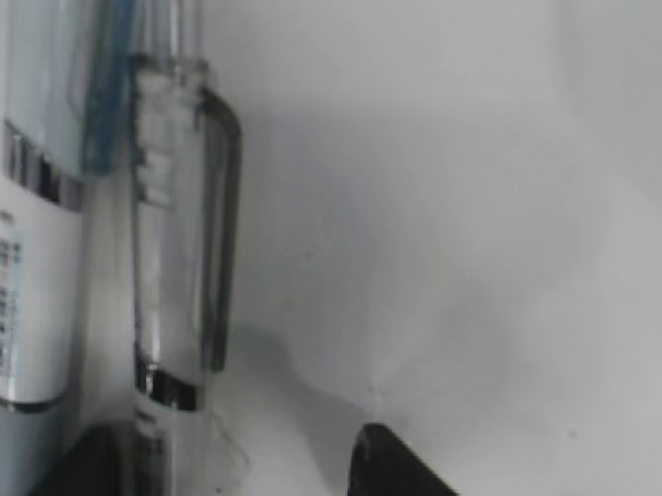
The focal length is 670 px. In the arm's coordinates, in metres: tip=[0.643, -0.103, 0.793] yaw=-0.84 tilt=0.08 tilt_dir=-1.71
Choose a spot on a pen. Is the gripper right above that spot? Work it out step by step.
Pen: at (185, 130)
Spot straight below the gripper: (231, 445)
Gap right in the image ≈ -0.007 m
Gap up in the image ≈ 0.057 m
Image right, in the arm's axes = (cos(yaw), sin(yaw)) = (cos(-0.84), sin(-0.84)) = (0.667, -0.745)
Image up, in the arm's axes = (-sin(yaw), cos(yaw)) = (0.745, 0.667)
Move = gap right × image right + gap up × image up = -0.007 × (0.667, -0.745) + 0.057 × (0.745, 0.667) = (0.038, 0.043) m
Goal = tip + move = (0.643, -0.103) + (0.038, 0.043) = (0.681, -0.060) m
Distance to move = √(0.038² + 0.043²) = 0.057 m
Lined up (within 0.02 m)? 0.057 ≥ 0.02, so no
